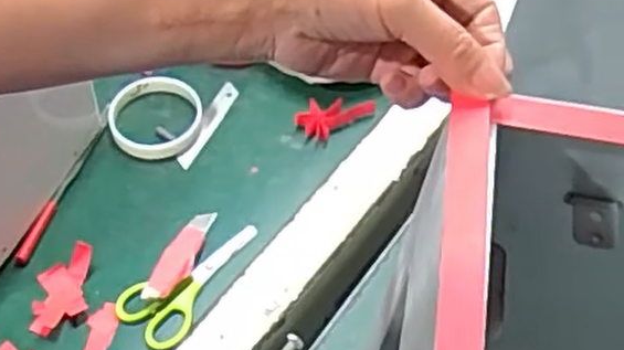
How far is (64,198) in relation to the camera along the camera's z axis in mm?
676

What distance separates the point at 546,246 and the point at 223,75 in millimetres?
425

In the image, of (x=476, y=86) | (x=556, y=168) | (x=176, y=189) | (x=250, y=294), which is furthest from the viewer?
(x=176, y=189)

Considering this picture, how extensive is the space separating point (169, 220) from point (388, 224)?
0.180 metres

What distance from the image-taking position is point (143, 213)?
66.5 cm

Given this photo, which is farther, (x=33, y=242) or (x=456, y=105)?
(x=33, y=242)

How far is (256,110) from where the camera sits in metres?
0.748

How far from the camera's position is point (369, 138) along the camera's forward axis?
72.1 centimetres

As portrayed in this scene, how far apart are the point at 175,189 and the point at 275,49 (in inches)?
14.09

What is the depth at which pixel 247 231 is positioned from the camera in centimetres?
66.6

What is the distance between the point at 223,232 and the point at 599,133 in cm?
37.7

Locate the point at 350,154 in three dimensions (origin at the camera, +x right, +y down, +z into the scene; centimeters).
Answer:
(3.2, -1.7, 70.9)

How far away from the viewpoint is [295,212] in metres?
0.677

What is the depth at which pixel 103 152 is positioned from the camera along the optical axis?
704 millimetres

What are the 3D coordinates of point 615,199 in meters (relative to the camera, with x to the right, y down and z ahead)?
(0.138, 0.012, 0.396)

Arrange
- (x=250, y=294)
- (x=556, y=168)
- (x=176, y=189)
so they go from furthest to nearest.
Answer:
(x=176, y=189) → (x=250, y=294) → (x=556, y=168)

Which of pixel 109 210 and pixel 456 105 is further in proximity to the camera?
pixel 109 210

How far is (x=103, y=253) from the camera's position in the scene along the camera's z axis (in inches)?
25.01

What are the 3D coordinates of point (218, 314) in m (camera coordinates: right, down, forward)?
(-0.071, 0.105, 0.611)

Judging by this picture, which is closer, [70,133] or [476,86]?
[476,86]

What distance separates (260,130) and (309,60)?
0.372 m

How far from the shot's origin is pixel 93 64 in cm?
35.4
